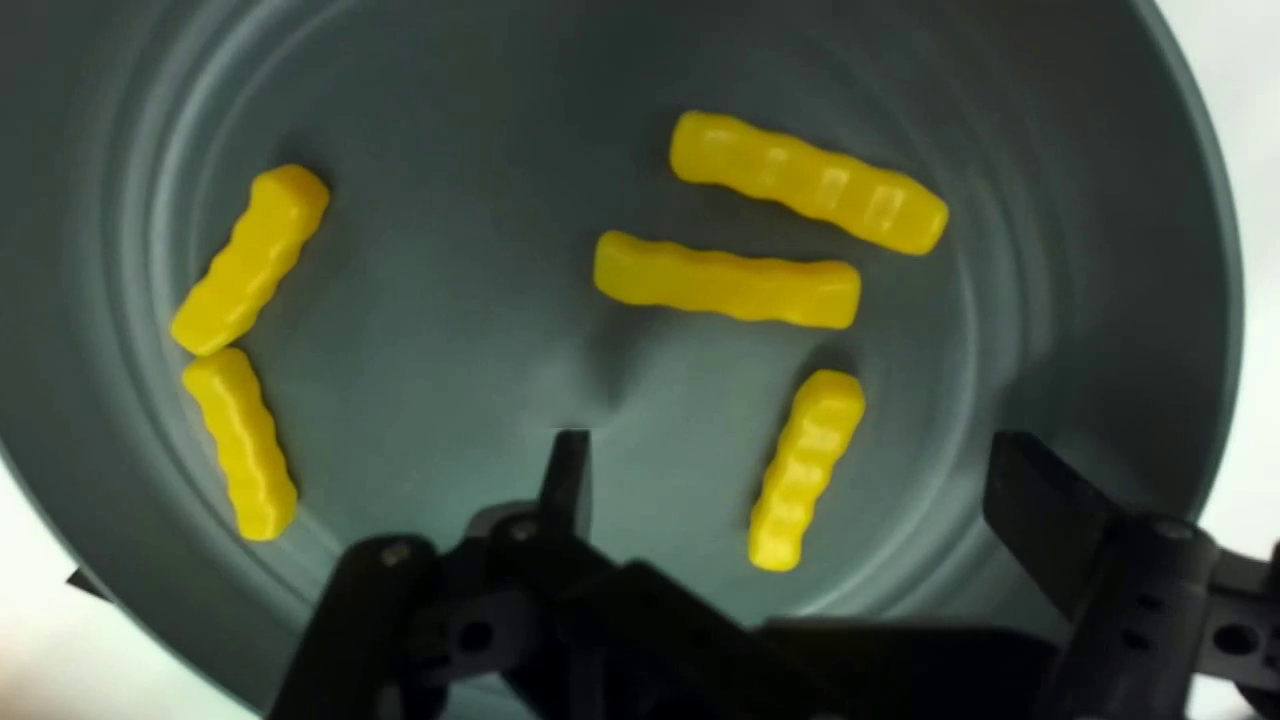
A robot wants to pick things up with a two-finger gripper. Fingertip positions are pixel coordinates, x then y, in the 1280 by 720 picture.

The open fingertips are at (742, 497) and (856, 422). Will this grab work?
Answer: No

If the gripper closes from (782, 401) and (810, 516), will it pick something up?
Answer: No

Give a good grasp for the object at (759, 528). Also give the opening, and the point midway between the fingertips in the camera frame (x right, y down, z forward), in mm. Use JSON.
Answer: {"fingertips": [[727, 441], [866, 481]], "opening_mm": 35, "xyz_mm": [37, 24, 177]}

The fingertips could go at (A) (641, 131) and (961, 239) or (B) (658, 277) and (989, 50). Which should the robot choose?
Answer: A

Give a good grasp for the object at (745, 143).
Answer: [[631, 98], [976, 249]]

